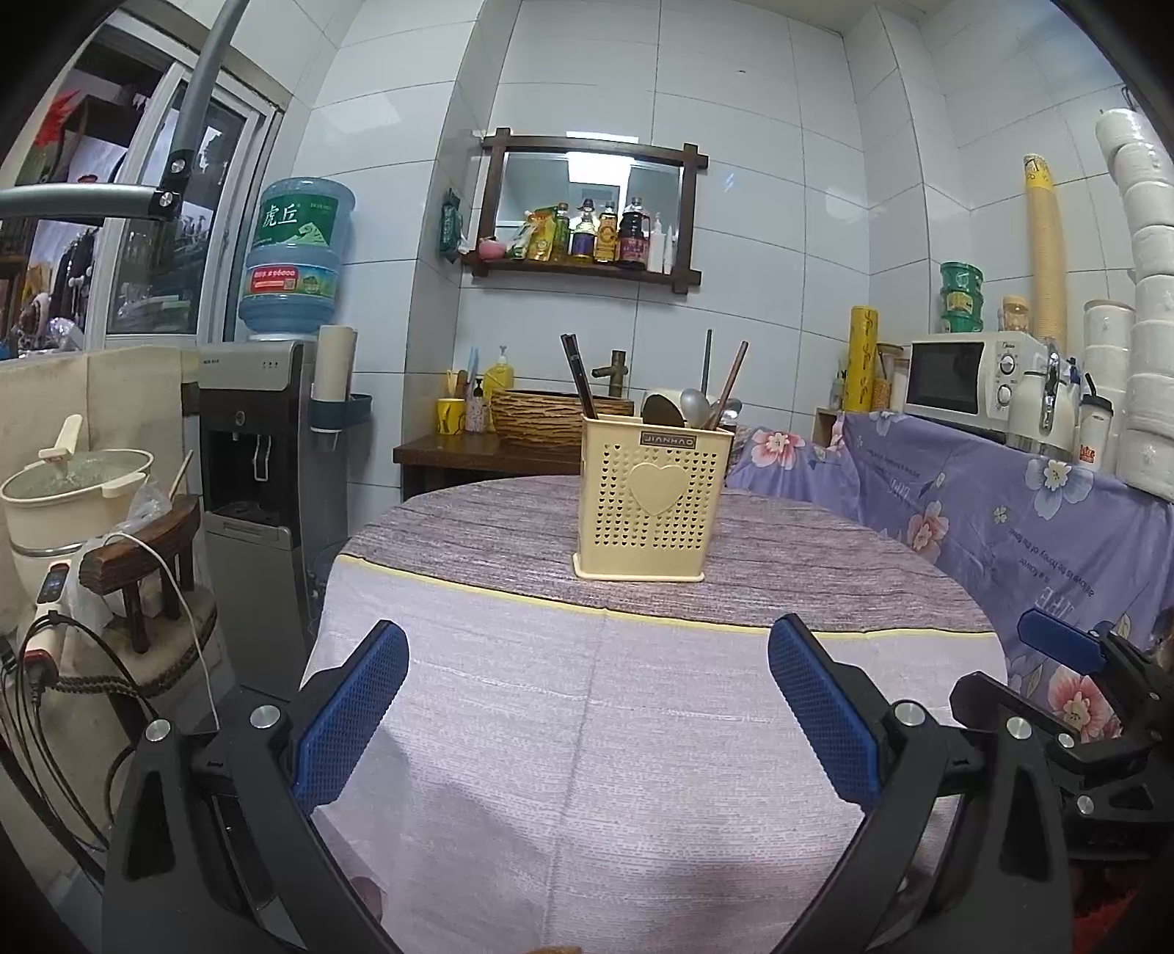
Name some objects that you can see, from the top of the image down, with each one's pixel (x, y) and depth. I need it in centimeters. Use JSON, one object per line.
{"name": "blue water jug", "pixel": [293, 263], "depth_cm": 75.1}
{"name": "toilet paper roll", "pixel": [336, 344], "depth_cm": 81.4}
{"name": "metal ladle", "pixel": [695, 409], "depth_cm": 43.9}
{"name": "yellow cup", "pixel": [450, 412], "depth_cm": 127.4}
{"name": "brown wicker basket", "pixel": [533, 417], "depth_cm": 105.2}
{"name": "beige plastic utensil holder", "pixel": [649, 495], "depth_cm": 41.6}

